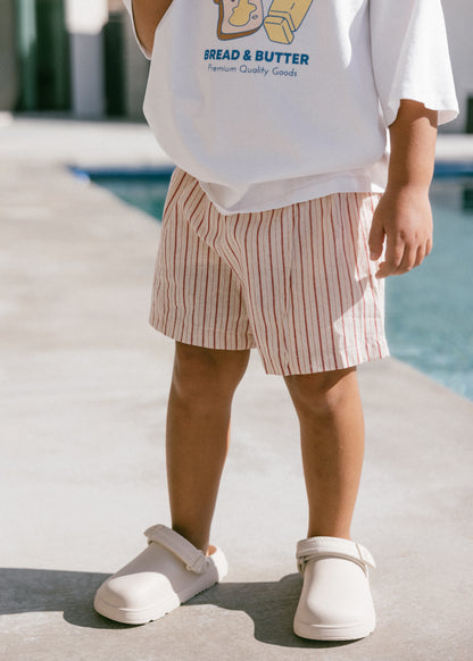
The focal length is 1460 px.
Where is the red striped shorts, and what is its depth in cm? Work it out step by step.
Location: (271, 281)
Endpoints: (159, 253), (382, 306)
Size in pixels = sqrt((382 - 159)**2 + (306 - 253)**2) = 229 px
Actual size ~ 27.0 cm
Distance = focal length * actual size / size in pixels = 1460 * 27.0 / 229 = 172.1 cm
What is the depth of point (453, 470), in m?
2.20
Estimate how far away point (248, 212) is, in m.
1.72
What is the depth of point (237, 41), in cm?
168.2
